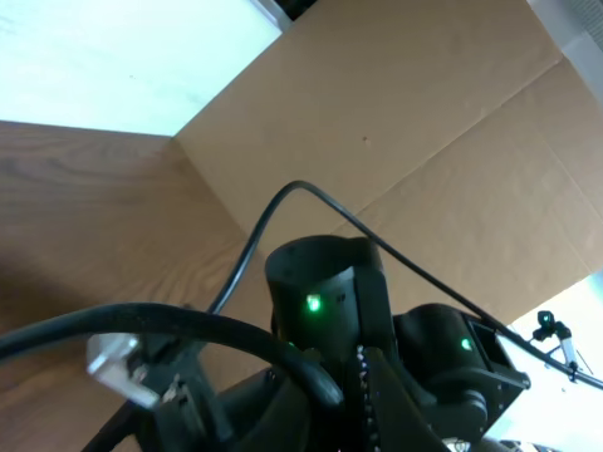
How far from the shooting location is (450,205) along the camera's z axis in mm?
863

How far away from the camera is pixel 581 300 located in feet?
10.491

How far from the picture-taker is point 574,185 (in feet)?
2.584

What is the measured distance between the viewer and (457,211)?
86.1 cm

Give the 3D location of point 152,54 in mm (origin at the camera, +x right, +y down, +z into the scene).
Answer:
(-240, -278, 687)

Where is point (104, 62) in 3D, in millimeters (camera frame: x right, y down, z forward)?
(-289, -243, 633)

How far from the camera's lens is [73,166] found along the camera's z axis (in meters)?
0.664

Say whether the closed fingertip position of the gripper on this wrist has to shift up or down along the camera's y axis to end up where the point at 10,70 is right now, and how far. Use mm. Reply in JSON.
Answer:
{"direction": "up", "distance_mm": 226}

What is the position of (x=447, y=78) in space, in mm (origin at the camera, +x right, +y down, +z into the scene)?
(303, -305, 816)

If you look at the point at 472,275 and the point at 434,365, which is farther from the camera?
the point at 472,275

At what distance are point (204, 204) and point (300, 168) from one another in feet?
0.748

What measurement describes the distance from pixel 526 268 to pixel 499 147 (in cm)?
27.0

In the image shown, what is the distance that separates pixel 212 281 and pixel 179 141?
0.405 metres

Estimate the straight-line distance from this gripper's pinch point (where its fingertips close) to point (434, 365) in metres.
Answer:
0.175

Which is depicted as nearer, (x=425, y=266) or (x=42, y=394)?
(x=42, y=394)

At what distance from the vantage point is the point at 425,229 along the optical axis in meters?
0.887

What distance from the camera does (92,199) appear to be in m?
0.653

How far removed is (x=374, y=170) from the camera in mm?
892

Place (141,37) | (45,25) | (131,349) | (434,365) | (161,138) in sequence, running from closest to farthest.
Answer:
(131,349), (434,365), (45,25), (141,37), (161,138)

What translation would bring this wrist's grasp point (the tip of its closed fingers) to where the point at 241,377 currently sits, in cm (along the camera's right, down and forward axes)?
(-10.3, 20.9, 57.1)

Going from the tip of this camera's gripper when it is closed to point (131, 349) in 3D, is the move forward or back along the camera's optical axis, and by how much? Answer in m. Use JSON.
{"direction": "forward", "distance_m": 0.103}

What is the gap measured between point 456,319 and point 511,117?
673 millimetres

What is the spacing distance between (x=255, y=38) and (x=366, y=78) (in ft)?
0.793

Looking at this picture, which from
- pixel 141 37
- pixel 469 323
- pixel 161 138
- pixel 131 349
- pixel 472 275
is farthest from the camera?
pixel 161 138

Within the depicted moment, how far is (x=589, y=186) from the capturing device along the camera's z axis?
0.780 metres

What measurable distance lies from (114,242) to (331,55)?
568 mm

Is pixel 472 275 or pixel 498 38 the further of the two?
pixel 472 275
